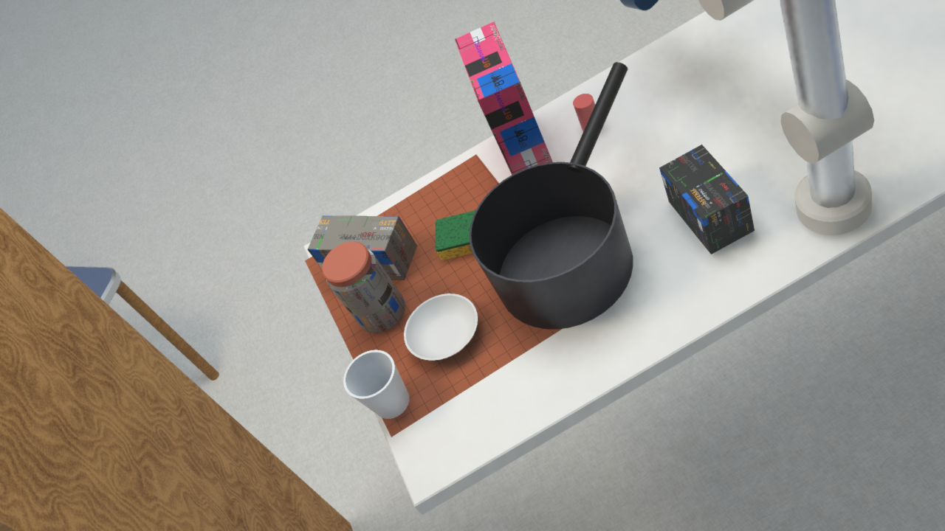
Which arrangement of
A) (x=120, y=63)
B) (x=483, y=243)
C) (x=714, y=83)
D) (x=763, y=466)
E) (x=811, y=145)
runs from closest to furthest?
1. (x=811, y=145)
2. (x=483, y=243)
3. (x=714, y=83)
4. (x=763, y=466)
5. (x=120, y=63)

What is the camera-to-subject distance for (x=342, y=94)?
10.139 feet

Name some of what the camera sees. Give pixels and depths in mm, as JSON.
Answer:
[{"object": "jar", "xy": [363, 287], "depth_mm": 1290}]

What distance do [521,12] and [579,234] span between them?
1840 mm

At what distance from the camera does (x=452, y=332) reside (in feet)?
4.339

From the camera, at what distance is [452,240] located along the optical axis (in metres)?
1.394

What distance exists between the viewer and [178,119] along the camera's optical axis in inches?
131.06

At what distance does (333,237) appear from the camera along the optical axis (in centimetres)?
141.6

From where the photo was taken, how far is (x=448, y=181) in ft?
4.964

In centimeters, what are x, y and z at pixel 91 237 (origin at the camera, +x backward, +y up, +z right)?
(-308.9, 9.2, -123.8)

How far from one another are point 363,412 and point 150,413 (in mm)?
932

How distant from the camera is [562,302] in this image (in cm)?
121.9

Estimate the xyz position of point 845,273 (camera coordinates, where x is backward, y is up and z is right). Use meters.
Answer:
(-2.077, -0.019, 0.815)

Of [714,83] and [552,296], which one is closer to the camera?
[552,296]

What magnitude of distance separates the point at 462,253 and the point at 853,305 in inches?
40.96

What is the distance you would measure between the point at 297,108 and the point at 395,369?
2062 mm

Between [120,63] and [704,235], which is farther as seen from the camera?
[120,63]

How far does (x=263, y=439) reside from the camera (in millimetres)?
2350
